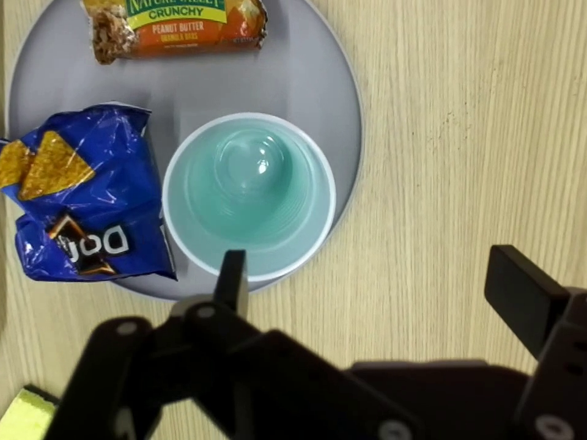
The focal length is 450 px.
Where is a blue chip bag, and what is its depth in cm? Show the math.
Position in the image: (74, 172)
Edge pixels: (62, 113), (88, 281)
Apparent size = √((88 − 62)² + (281 − 113)²) = 170 px
Real size ≈ 11.8 cm
Depth = focal length × real size ÷ apparent size = 450 × 11.8 ÷ 170 = 31.2 cm
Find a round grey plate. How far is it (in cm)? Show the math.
Position in the image: (288, 81)
Edge pixels: (29, 34), (361, 124)
Apparent size = √((361 − 29)² + (124 − 34)²) = 344 px
Real size ≈ 24.7 cm
Depth = focal length × real size ÷ apparent size = 450 × 24.7 ÷ 344 = 32.3 cm
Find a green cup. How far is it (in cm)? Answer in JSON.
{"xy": [247, 185], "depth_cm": 35.5}
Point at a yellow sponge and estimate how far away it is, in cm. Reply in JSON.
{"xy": [25, 422], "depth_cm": 38.9}
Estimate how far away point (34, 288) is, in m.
0.378
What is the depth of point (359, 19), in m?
0.331
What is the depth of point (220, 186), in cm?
34.6
